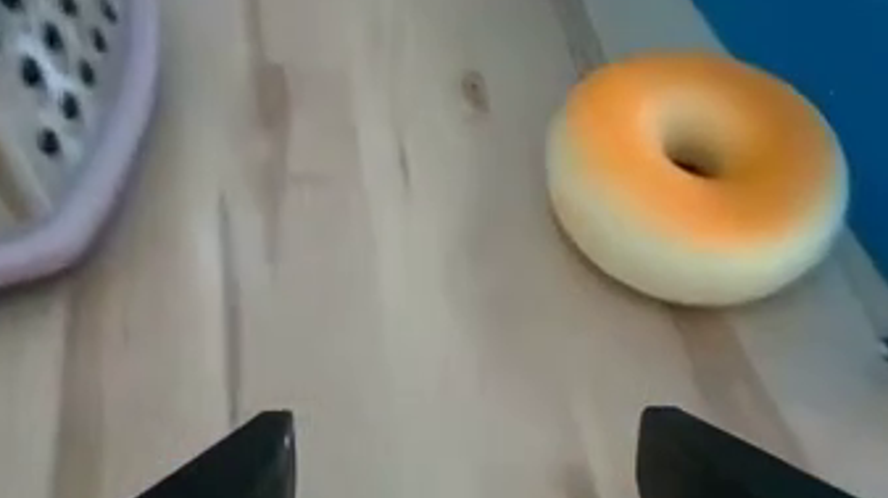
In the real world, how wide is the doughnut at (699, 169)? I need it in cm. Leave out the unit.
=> 7.9
